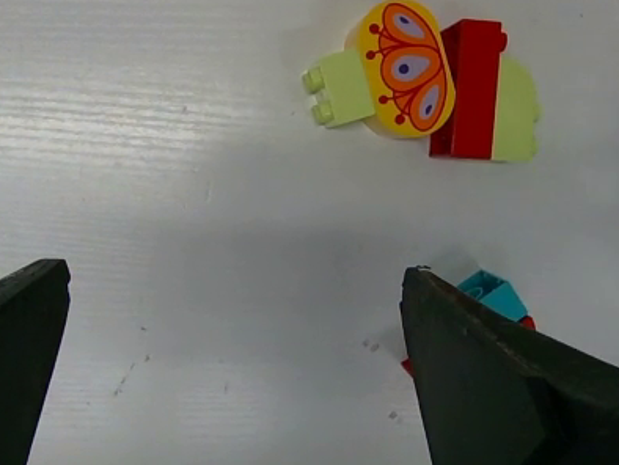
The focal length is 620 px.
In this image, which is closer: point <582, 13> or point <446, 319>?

point <446, 319>

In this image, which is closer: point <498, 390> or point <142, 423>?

point <498, 390>

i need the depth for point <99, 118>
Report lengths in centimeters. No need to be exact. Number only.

29

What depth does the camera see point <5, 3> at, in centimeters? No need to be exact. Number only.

28

